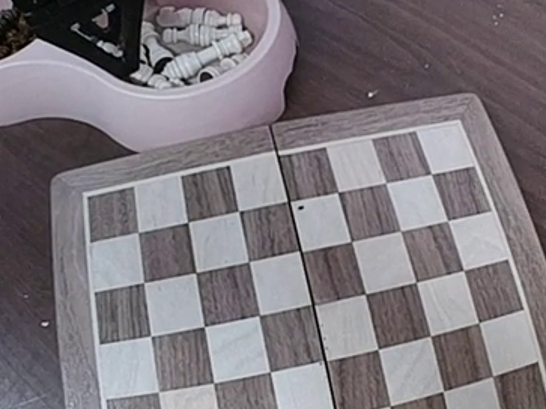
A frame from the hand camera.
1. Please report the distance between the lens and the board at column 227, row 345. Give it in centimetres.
26.0 centimetres.
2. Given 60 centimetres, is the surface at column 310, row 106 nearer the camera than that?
Yep.
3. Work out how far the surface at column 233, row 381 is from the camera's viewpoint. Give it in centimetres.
25.2 centimetres.
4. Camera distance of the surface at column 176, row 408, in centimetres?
24.6 centimetres.
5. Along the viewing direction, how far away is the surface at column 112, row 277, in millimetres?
276 millimetres.
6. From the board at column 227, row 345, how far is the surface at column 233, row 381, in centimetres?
1.9 centimetres.
